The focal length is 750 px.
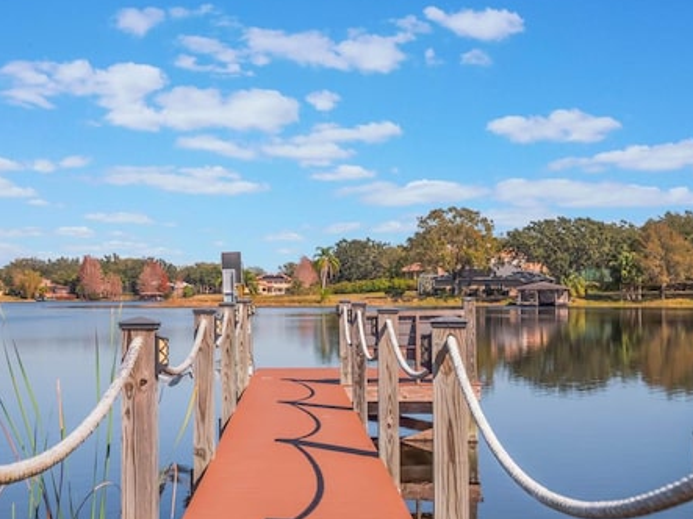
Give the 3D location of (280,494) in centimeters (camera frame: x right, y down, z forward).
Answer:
(-52, 188, 589)

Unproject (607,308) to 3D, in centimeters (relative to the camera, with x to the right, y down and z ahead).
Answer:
(2174, 415, 6382)

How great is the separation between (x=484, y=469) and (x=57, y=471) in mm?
6207

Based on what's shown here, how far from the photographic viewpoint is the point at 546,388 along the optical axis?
728 inches

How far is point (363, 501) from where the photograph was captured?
5.66m

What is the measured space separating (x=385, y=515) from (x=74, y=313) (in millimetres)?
66629

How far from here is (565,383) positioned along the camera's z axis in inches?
757

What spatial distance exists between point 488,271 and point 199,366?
73669mm

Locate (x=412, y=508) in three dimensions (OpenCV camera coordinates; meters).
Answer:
(0.87, 3.32, 9.93)

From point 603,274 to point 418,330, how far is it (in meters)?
74.6

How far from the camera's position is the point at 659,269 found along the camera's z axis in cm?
6624

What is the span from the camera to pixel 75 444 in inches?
110

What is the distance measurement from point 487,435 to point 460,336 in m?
1.82

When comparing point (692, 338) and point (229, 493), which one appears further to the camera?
point (692, 338)

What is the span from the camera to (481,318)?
51673 mm

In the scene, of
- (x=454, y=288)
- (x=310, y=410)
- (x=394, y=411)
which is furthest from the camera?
(x=454, y=288)

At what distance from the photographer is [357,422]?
905 centimetres

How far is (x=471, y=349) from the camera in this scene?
11853mm

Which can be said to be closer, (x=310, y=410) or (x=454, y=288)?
(x=310, y=410)

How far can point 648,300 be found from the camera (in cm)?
6791

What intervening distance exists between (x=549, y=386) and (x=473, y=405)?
15.9 m

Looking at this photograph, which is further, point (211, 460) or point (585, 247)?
point (585, 247)

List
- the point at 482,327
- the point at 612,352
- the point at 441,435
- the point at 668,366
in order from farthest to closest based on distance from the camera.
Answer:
the point at 482,327, the point at 612,352, the point at 668,366, the point at 441,435
